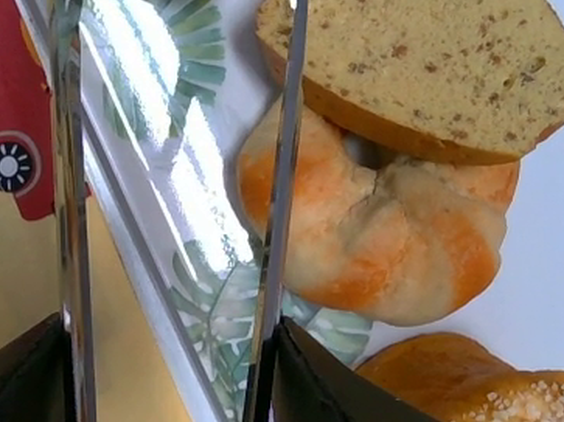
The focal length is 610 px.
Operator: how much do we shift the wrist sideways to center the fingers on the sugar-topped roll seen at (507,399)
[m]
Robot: Right: 0.113 m.
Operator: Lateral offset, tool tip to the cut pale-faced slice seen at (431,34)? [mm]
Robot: Right: 87 mm.
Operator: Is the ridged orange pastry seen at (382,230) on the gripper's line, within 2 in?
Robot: No.
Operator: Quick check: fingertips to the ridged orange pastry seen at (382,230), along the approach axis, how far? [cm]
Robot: 6.5 cm.
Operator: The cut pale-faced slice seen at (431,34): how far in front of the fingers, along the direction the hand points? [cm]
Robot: 11.3 cm.
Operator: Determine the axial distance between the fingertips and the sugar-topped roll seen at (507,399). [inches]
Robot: 0.5 in.
